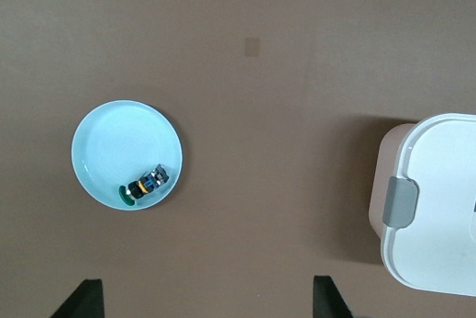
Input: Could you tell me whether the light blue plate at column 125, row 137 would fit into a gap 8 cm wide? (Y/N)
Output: N
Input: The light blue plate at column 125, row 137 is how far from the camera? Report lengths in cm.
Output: 60.0 cm
